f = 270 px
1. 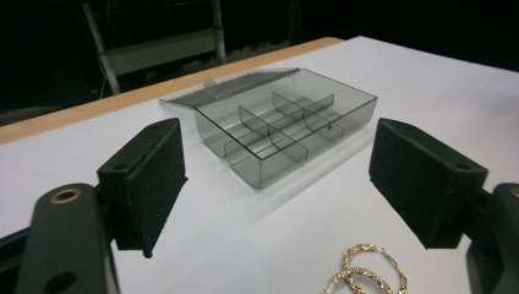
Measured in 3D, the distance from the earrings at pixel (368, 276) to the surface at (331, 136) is 14.5 centimetres.
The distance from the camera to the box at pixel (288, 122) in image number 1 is 34.4 centimetres.
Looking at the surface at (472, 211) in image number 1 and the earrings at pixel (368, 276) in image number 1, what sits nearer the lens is the surface at (472, 211) in image number 1.
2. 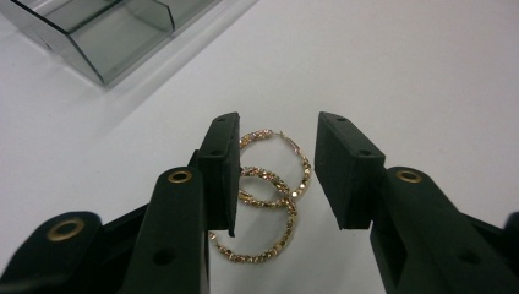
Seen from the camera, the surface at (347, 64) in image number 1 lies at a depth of 53.5 centimetres.
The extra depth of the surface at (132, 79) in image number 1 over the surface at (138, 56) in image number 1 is 39.4 centimetres.
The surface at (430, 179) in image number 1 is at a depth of 7.7 centimetres.
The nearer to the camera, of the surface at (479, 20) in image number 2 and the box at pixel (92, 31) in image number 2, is the box at pixel (92, 31) in image number 2.
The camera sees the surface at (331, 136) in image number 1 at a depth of 29.3 centimetres.
